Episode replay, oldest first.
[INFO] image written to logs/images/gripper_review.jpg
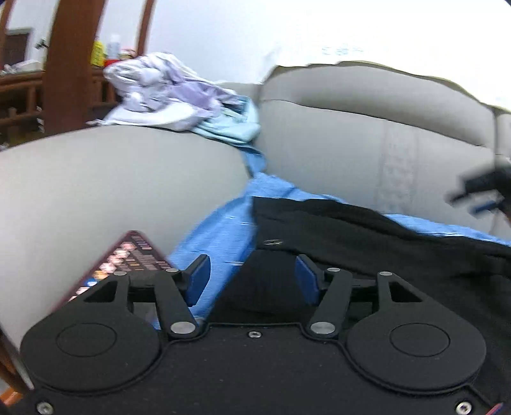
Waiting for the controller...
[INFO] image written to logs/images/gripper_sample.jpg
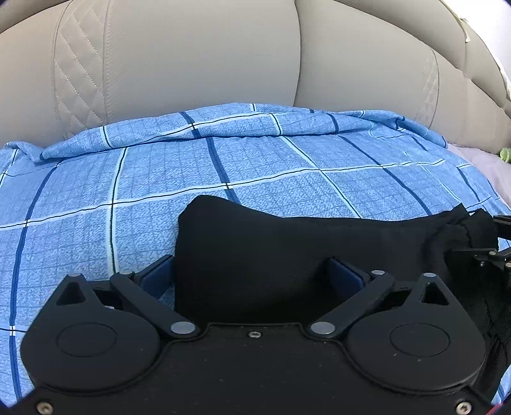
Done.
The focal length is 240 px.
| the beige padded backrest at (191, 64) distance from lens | 27.0 cm |
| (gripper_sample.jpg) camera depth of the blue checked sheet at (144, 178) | 21.1 cm |
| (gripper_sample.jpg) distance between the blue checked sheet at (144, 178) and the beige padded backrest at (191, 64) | 17.1 cm |
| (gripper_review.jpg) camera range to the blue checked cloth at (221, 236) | 34.9 cm |
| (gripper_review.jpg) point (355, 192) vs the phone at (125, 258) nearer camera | the phone at (125, 258) |
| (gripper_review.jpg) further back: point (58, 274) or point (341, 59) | point (341, 59) |
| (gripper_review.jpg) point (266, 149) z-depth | 56.1 cm |
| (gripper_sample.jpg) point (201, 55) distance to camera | 27.0 cm |
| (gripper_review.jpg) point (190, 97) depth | 50.2 cm |
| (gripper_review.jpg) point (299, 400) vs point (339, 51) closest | point (299, 400) |
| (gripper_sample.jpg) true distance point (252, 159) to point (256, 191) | 5.3 cm |
